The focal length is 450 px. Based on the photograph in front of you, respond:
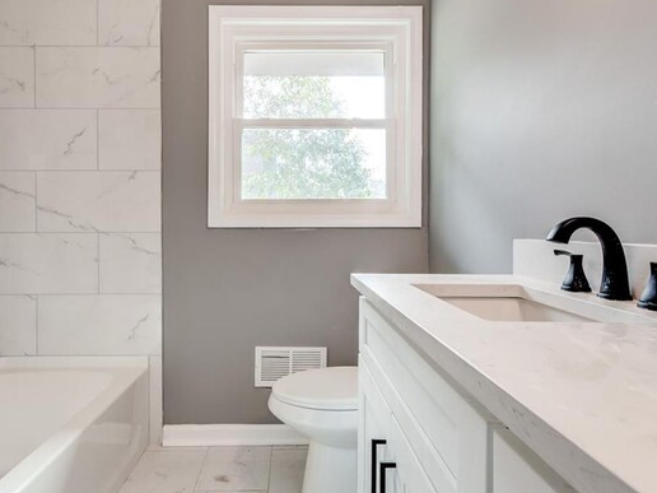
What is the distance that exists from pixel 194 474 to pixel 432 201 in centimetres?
165

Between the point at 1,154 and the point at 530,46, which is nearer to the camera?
the point at 530,46

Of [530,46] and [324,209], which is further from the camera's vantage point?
[324,209]

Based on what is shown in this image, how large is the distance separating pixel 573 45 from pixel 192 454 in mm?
2124

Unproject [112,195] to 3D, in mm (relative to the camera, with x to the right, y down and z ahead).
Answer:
(-1057, -249, 2134)

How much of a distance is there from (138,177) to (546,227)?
1.78m

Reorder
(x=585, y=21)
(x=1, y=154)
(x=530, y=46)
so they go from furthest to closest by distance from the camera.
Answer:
1. (x=1, y=154)
2. (x=530, y=46)
3. (x=585, y=21)

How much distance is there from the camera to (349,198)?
91.7 inches

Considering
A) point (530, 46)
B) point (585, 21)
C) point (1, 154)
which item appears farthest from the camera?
point (1, 154)

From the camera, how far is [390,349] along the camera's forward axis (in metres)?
0.90

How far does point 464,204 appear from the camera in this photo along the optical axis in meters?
1.85

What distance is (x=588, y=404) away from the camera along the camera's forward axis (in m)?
0.37

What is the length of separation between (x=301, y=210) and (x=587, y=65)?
1.40m

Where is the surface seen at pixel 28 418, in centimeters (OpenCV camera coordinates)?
(-131, 75, 187)

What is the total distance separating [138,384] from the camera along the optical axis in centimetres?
202

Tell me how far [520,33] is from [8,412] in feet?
8.01

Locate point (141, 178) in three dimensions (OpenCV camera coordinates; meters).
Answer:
(-0.91, -0.33, 2.15)

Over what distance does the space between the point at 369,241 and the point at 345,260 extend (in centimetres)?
15

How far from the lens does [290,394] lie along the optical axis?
1604mm

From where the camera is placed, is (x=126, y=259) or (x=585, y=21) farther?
(x=126, y=259)

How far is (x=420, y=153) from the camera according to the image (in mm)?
2274

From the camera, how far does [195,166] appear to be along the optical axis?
2186mm

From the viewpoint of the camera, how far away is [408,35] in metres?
2.28
